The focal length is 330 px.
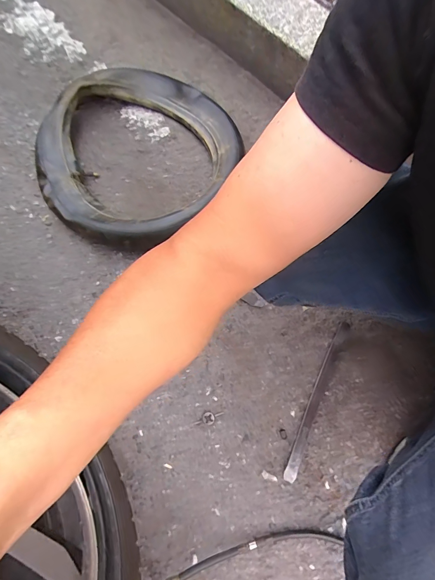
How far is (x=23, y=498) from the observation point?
0.519 ft

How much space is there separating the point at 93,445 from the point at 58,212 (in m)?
0.528

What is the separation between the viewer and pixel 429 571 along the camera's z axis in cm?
21.9

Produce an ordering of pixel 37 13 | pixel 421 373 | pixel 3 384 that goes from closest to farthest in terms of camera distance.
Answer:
pixel 3 384
pixel 421 373
pixel 37 13

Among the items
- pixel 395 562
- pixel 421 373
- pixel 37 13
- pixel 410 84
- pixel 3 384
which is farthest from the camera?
pixel 37 13

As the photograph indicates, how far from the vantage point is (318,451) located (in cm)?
55.1

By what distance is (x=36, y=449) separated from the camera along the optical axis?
16.5 cm

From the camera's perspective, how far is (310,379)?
584 millimetres

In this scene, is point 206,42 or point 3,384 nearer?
point 3,384

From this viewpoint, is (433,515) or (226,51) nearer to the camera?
(433,515)

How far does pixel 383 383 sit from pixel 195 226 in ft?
1.675

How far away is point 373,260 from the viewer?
303 mm

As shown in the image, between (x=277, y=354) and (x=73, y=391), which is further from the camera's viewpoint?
(x=277, y=354)

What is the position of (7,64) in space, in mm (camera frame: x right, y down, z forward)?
(-481, -515, 748)

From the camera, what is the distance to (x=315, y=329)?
0.605 m

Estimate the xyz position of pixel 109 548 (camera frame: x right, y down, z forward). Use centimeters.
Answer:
(-10.2, 24.6, 31.1)

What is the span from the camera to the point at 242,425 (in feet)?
1.821

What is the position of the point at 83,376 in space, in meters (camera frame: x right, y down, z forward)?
(-0.078, 0.050, 0.191)

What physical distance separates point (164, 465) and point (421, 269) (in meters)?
0.474

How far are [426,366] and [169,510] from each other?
1.659ft

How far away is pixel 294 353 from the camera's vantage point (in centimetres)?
59.6

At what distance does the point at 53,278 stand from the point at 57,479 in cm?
50.6

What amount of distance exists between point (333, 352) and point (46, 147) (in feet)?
2.228
